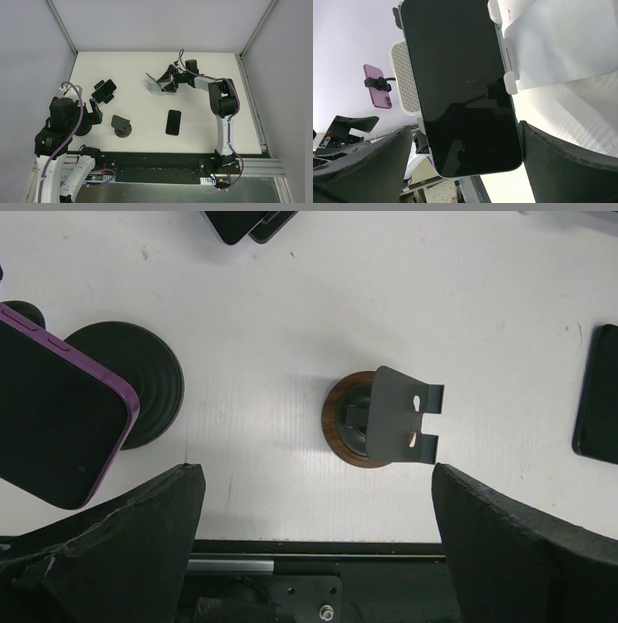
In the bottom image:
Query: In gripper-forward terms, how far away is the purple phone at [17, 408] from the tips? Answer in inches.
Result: 0.7 in
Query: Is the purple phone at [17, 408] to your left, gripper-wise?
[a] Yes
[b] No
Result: a
